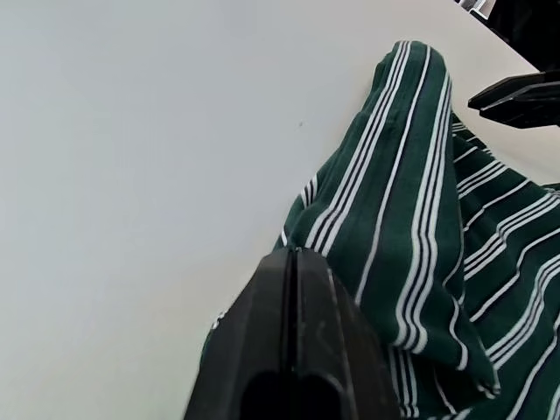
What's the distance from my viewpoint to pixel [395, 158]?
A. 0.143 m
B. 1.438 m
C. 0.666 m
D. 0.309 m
A. 0.143 m
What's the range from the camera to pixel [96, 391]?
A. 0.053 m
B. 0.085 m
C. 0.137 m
B. 0.085 m
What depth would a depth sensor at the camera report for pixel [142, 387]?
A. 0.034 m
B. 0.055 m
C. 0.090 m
C. 0.090 m
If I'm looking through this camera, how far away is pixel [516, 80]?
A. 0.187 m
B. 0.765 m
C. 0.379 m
A. 0.187 m
